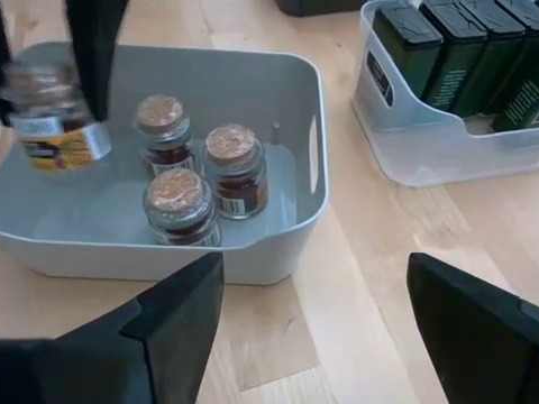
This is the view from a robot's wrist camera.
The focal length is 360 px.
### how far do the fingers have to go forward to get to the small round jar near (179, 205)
The small round jar near (179, 205): 3 inches.

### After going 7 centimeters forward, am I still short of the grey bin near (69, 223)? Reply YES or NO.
YES

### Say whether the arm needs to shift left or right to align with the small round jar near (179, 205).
The small round jar near (179, 205)? left.

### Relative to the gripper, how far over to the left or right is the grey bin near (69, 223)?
It's 6 inches left.

